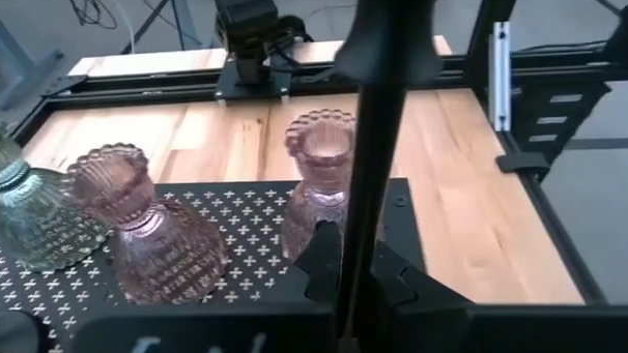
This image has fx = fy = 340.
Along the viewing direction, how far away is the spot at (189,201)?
About 25.0 cm
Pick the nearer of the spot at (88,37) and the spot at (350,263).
The spot at (350,263)
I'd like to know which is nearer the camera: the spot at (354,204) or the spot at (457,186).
The spot at (354,204)
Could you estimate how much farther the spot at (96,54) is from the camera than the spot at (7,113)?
About 38.2 cm
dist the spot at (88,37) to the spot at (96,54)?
About 32.4 cm
